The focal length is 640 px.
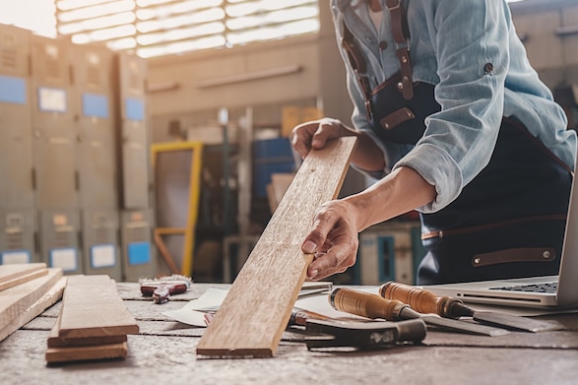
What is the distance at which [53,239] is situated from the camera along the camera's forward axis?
492 cm

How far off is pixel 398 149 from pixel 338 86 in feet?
18.2

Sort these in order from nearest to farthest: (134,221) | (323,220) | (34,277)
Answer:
(323,220) < (34,277) < (134,221)

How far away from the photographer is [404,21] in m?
1.50

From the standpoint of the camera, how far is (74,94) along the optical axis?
5072 millimetres

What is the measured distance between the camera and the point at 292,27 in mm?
7750

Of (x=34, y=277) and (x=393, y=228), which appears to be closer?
(x=34, y=277)

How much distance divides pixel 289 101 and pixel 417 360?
7.08 meters

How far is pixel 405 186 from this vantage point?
1.20 metres

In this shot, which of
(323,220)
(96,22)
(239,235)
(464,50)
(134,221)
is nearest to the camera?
(323,220)

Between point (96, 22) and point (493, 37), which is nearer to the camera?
point (493, 37)

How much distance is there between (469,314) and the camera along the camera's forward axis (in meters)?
1.07

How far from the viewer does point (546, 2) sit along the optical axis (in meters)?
6.24

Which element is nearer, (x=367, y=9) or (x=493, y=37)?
(x=493, y=37)

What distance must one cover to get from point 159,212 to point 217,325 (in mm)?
6851

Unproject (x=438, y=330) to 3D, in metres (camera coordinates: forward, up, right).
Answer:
(1.01, -0.22, 0.23)

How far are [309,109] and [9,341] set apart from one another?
623 centimetres

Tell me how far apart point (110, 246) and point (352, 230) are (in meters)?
4.53

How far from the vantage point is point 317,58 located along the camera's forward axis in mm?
7567

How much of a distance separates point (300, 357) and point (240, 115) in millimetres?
7376

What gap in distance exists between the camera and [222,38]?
8226 mm

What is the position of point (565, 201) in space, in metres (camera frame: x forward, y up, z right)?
(1.62, -0.02, 0.69)

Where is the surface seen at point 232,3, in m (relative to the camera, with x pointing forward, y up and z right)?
(7.97, 2.34, -0.70)
